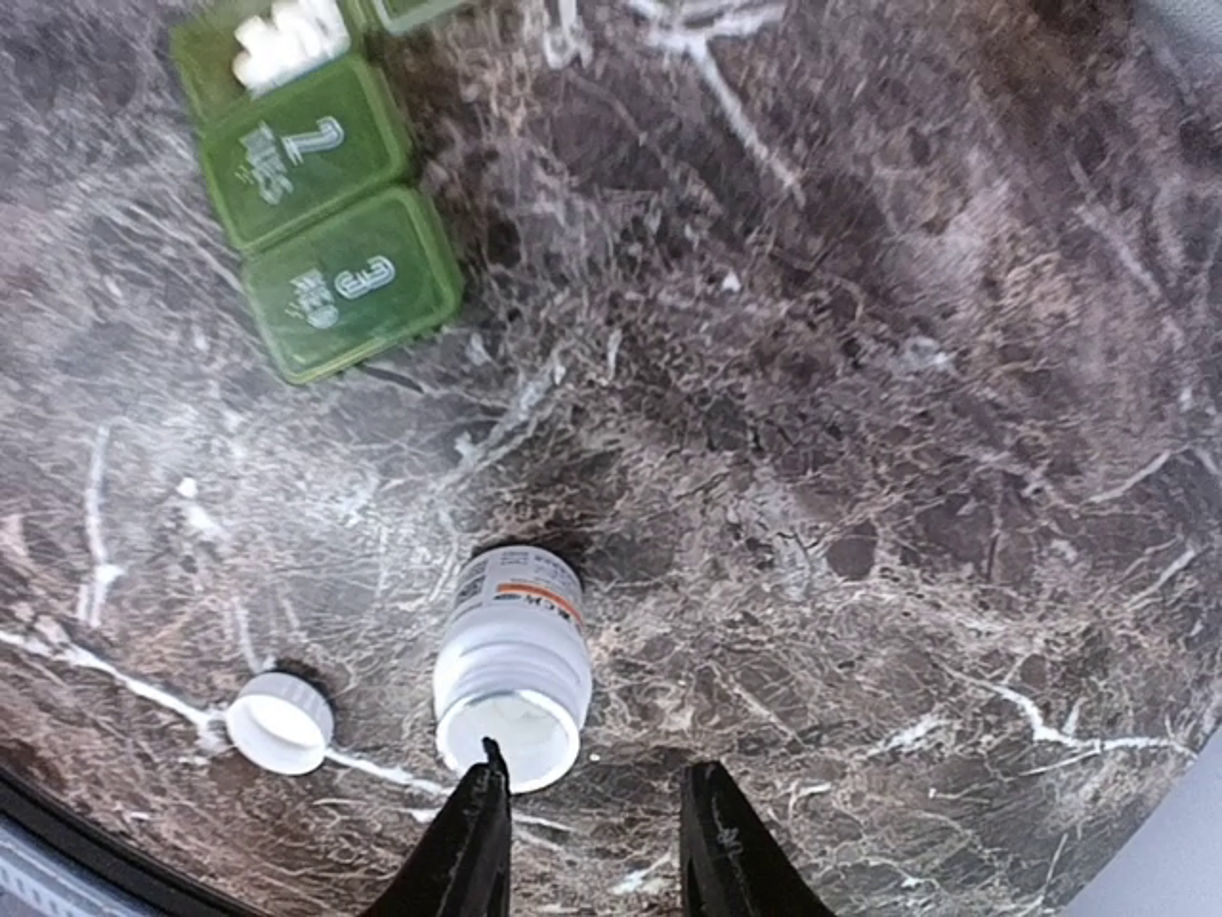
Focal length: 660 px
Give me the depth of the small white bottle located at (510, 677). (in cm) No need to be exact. approx. 11 cm
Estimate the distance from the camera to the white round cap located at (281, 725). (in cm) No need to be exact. approx. 16 cm
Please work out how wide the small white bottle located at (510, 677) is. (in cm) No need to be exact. approx. 3 cm
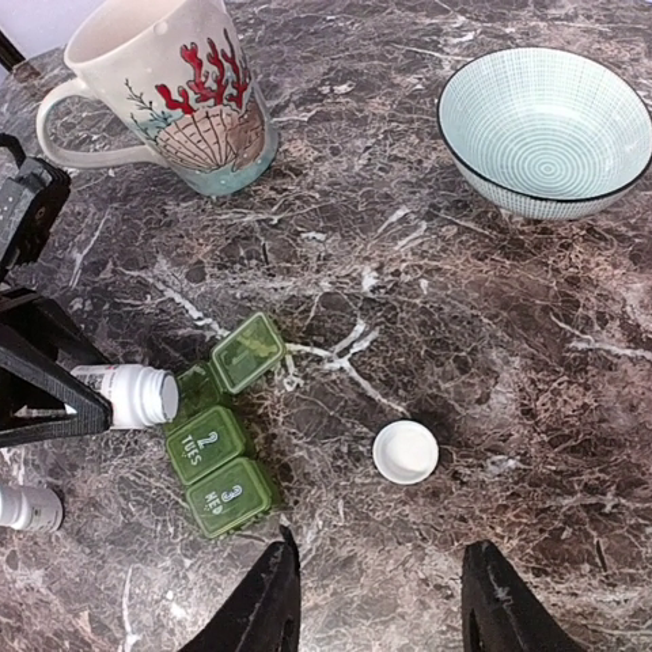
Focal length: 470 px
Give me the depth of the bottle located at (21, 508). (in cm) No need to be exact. approx. 21 cm
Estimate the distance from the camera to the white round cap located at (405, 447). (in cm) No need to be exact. approx. 21 cm
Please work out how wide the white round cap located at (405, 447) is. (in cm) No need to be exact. approx. 3 cm
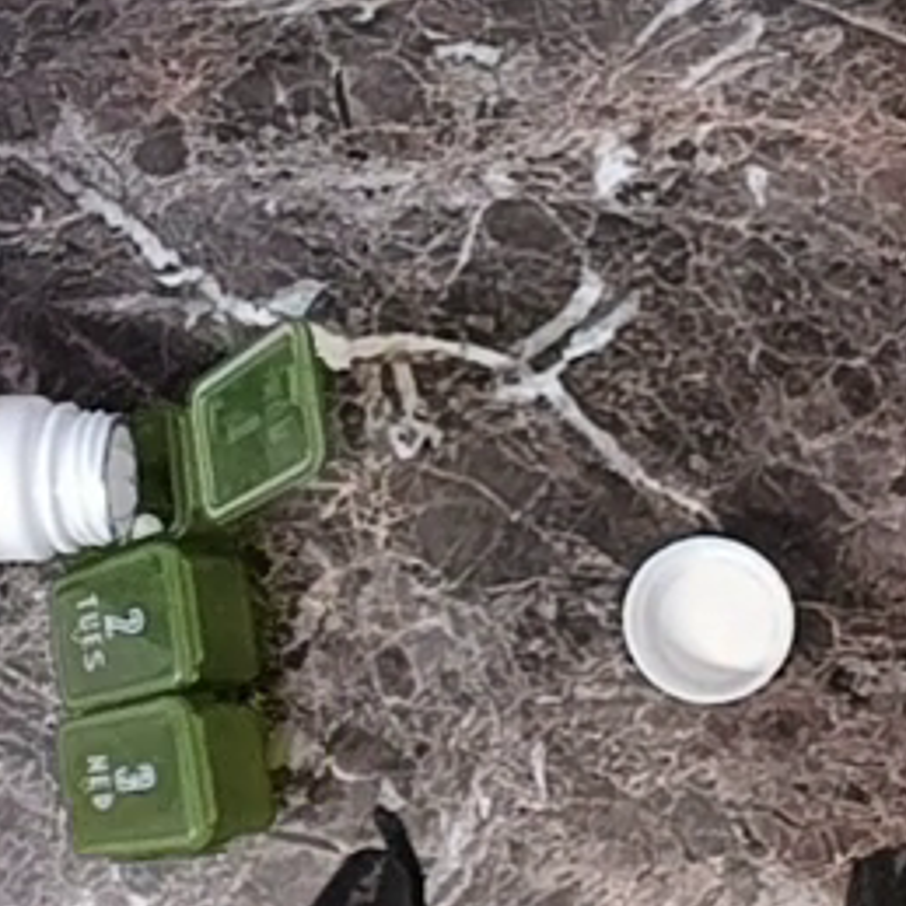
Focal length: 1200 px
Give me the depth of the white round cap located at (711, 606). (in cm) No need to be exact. approx. 21 cm
